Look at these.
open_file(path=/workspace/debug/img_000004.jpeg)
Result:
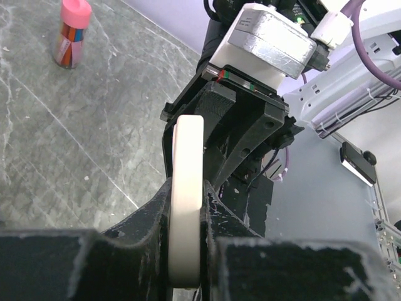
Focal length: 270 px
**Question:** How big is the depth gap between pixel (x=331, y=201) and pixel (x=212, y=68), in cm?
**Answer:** 51.3 cm.

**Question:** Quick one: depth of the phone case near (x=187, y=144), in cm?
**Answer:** 11.3 cm.

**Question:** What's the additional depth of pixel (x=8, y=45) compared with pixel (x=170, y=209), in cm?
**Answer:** 36.0 cm.

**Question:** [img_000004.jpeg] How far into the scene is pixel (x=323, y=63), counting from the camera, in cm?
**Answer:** 16.5 cm.

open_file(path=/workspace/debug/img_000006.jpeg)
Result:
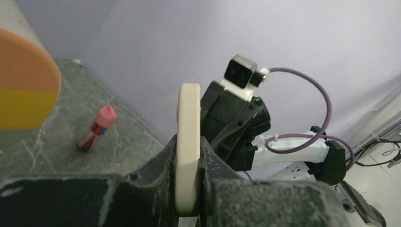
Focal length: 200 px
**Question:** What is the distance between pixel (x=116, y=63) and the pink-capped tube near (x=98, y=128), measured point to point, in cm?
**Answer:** 42.8 cm.

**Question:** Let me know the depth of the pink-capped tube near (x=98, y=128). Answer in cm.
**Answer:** 48.0 cm.

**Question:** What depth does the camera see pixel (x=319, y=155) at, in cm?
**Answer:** 45.4 cm.

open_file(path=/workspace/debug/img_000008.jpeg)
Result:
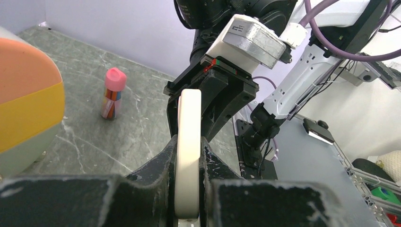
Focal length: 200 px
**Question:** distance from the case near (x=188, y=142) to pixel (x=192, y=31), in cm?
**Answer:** 68.5 cm.

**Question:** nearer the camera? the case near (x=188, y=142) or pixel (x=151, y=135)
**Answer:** The case near (x=188, y=142).

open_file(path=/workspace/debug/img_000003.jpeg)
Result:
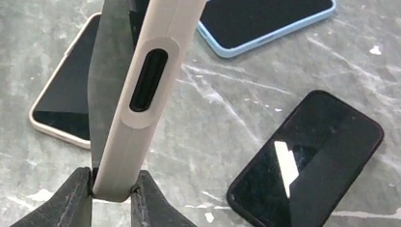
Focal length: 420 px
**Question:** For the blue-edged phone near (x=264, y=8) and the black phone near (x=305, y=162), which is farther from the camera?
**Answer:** The blue-edged phone.

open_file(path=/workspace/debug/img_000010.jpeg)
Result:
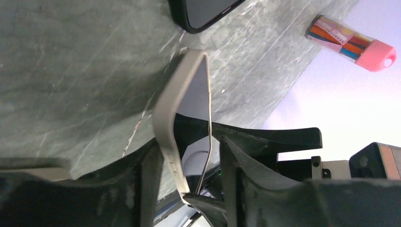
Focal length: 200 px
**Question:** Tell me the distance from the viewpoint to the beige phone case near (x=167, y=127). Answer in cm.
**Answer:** 11.9 cm.

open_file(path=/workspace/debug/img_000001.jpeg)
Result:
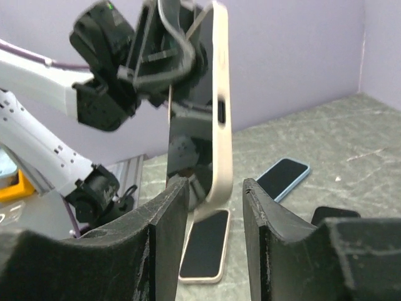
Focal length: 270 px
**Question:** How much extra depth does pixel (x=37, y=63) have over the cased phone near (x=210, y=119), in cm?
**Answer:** 23.2 cm.

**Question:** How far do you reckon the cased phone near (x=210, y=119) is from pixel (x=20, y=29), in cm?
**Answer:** 69.3 cm.

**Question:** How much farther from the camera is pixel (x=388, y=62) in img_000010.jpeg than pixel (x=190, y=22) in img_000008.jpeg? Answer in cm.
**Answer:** 5.7 cm.

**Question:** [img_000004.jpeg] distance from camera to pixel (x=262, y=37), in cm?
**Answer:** 15.0 cm.

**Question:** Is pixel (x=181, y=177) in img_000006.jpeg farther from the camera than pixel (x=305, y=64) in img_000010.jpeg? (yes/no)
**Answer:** No.

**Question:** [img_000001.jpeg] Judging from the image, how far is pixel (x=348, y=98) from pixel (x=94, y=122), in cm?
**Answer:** 72.9 cm.

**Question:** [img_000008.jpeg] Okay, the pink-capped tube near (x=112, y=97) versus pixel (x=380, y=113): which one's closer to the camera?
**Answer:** The pink-capped tube near (x=112, y=97).

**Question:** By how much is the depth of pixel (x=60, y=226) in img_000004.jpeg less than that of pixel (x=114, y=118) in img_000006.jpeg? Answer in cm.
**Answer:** 12.2 cm.

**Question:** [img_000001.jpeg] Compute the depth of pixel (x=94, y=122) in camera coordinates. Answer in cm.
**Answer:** 39.0 cm.

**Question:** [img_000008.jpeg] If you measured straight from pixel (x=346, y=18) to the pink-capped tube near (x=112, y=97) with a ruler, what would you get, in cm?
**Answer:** 48.0 cm.

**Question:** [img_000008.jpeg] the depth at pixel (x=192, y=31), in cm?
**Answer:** 71.5 cm.

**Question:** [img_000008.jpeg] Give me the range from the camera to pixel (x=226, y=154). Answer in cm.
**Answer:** 58.4 cm.

